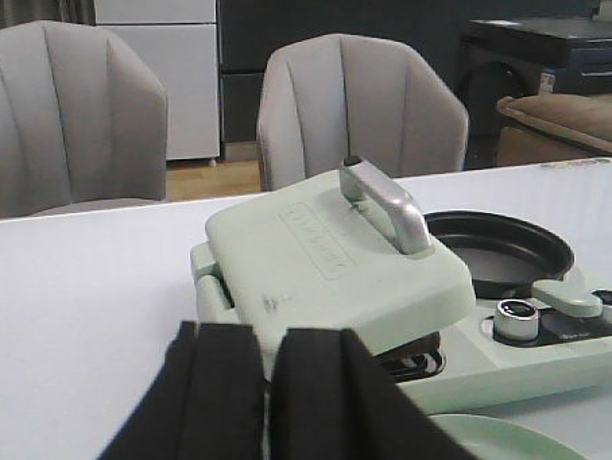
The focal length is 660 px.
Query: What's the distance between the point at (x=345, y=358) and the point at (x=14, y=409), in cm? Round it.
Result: 51 cm
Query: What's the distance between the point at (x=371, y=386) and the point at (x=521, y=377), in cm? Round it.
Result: 45 cm
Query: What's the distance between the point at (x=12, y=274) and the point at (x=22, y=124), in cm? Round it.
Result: 100 cm
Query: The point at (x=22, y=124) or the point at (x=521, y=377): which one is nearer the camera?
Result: the point at (x=521, y=377)
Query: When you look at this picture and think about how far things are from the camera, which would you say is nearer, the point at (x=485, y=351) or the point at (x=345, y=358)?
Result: the point at (x=345, y=358)
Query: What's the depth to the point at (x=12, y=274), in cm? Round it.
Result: 74 cm
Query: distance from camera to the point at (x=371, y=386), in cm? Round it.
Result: 9 cm
